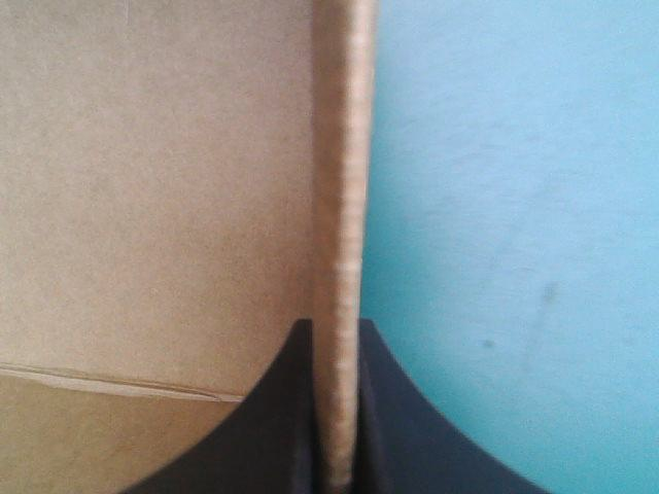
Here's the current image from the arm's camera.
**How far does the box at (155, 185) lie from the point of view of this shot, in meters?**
approx. 0.250 m

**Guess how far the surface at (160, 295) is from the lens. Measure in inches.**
approx. 10.1 in

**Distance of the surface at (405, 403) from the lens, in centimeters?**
approx. 8.3 cm

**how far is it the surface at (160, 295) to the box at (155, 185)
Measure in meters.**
approx. 0.055 m

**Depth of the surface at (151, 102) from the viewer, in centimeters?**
approx. 24.3 cm

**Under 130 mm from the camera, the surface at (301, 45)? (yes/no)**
no

